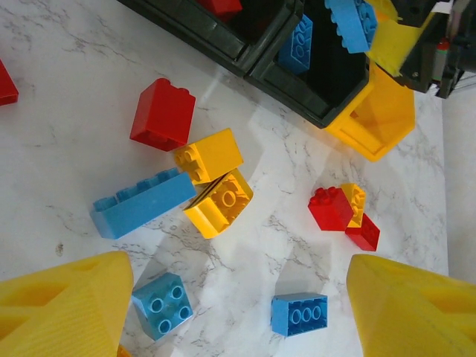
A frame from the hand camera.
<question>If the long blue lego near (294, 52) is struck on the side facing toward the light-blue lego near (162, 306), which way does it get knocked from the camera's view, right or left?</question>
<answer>right</answer>
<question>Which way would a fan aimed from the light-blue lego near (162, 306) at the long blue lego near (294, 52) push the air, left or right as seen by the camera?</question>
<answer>right</answer>
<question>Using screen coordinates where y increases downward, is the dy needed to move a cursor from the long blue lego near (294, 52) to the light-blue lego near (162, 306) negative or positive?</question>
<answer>positive</answer>
